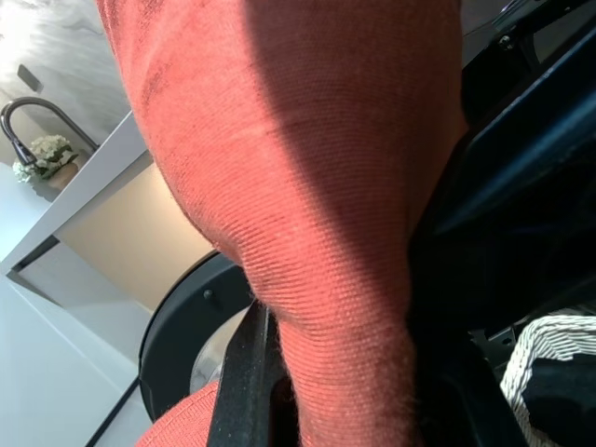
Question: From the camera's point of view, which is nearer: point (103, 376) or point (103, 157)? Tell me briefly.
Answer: Point (103, 157), it seems.

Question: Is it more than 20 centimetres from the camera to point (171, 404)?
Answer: yes

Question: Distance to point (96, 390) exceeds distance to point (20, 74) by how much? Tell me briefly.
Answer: By about 20.4 centimetres.

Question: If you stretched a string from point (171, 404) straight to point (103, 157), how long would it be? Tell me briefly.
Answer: 30.2 centimetres

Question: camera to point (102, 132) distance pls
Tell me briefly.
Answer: The camera is 124.5 centimetres from point (102, 132).

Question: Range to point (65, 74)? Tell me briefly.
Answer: Looks like 111.3 centimetres.

